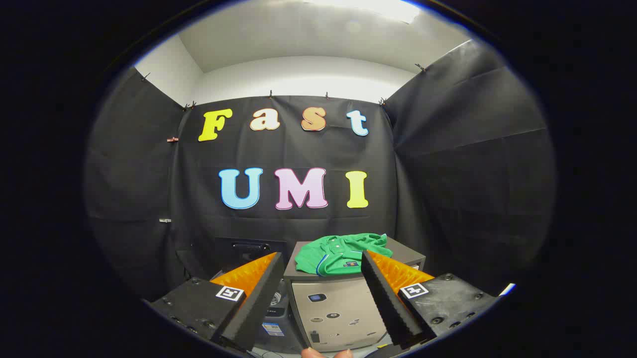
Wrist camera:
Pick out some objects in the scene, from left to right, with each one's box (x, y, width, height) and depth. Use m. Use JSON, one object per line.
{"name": "black curtain", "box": [171, 96, 226, 181], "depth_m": 1.125}
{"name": "yellow letter F", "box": [199, 109, 33, 33], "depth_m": 1.005}
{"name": "blue letter U", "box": [218, 168, 45, 41], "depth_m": 0.980}
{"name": "pink letter M", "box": [274, 168, 54, 42], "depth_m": 1.089}
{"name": "green shirt", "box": [295, 233, 98, 43], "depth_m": 0.395}

